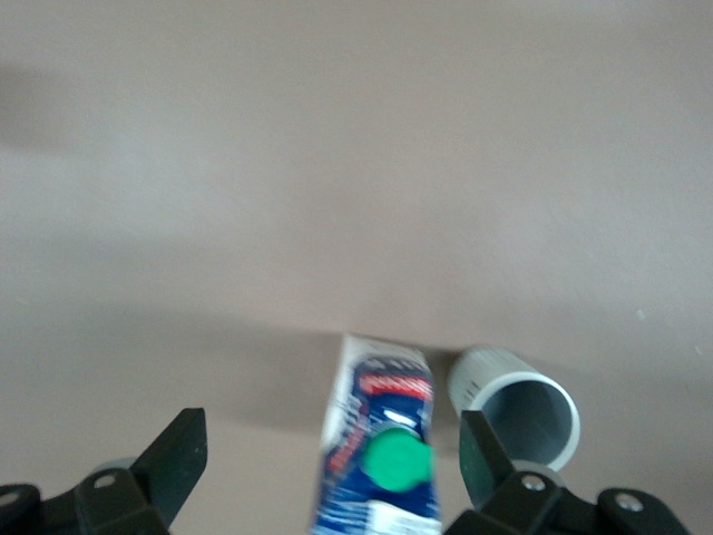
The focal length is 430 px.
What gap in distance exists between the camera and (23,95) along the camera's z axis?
1.335 feet

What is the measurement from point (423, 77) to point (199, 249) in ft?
0.875

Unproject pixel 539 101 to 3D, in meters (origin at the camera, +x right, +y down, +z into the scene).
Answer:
(0.168, -0.159, 0.400)

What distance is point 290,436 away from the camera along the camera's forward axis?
1.397 ft

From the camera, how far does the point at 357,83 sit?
1.318 feet

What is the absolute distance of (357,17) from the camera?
0.397 m

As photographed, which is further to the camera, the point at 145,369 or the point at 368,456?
the point at 145,369

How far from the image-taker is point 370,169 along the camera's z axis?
40.7 centimetres

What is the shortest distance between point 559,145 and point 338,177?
0.210 m

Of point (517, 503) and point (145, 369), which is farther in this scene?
point (145, 369)

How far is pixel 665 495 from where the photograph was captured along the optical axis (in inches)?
16.71

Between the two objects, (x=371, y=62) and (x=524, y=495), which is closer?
(x=524, y=495)

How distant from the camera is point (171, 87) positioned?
404 mm

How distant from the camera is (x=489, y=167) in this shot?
405 mm

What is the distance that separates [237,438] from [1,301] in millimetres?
268

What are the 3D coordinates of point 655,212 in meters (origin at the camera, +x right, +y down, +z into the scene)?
(0.280, -0.057, 0.406)

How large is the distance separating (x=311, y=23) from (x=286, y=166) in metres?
0.133

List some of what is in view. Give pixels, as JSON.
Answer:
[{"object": "cup", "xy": [515, 407]}]
